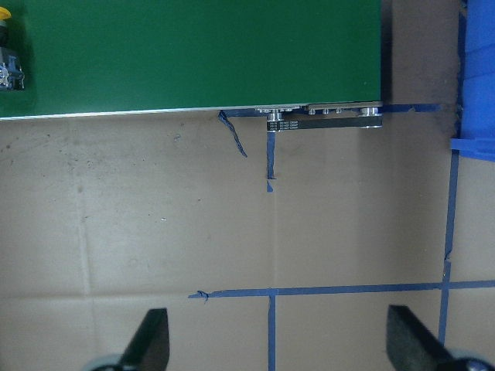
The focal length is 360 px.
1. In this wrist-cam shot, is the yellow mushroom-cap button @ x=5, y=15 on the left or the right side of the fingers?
Left for the yellow mushroom-cap button @ x=5, y=15.
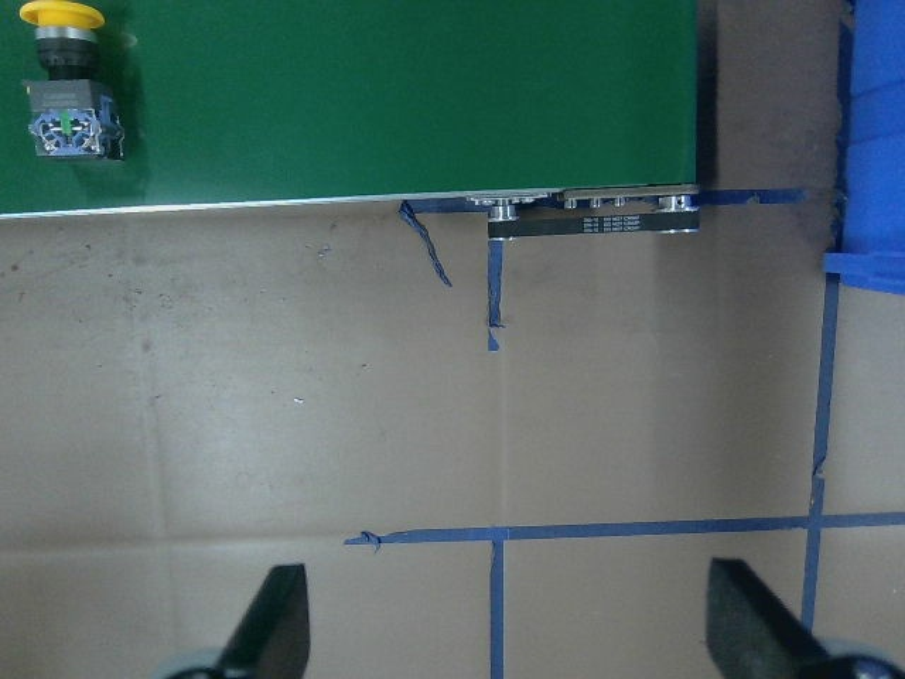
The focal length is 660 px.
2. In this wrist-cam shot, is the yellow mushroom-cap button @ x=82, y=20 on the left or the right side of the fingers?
Left for the yellow mushroom-cap button @ x=82, y=20.
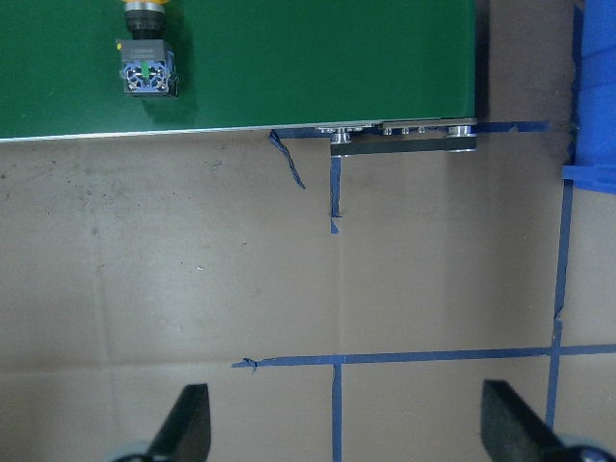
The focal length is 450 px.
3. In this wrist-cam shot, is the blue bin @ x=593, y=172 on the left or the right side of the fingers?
Right for the blue bin @ x=593, y=172.
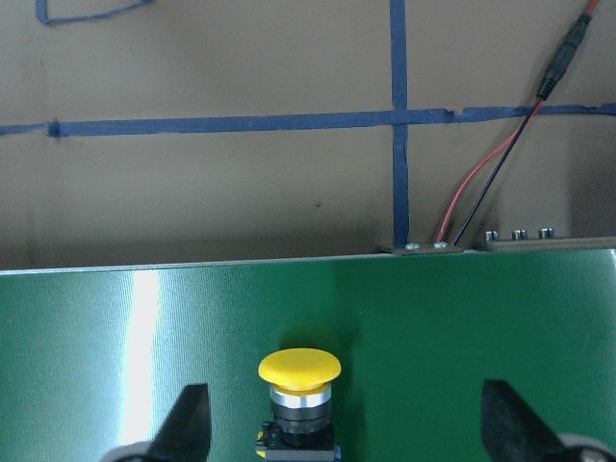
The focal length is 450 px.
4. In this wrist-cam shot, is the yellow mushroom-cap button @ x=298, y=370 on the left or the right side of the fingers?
Left for the yellow mushroom-cap button @ x=298, y=370.
